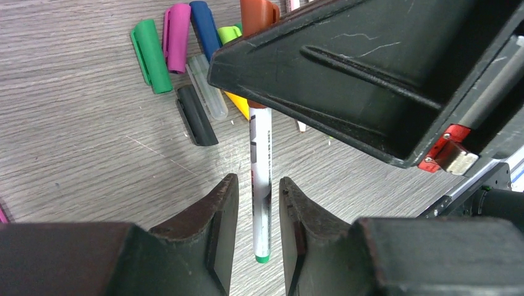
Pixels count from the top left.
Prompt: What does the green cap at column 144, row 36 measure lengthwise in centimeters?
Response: Around 4.1 centimeters

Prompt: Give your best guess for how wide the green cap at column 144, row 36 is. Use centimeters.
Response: Around 1.5 centimeters

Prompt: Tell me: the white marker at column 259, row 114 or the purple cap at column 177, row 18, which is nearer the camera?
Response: The white marker

